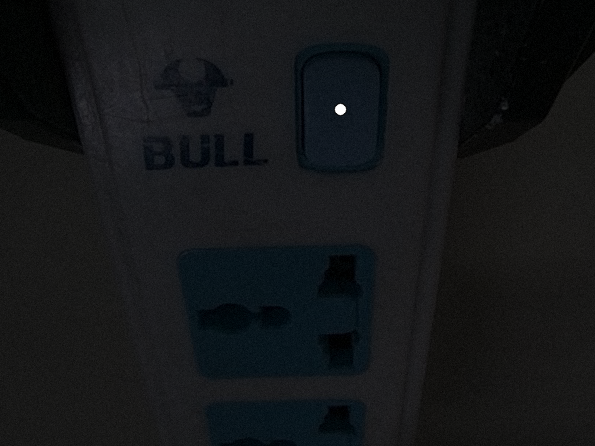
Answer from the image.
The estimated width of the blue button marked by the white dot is 11 millimetres.
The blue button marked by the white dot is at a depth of 81 millimetres.
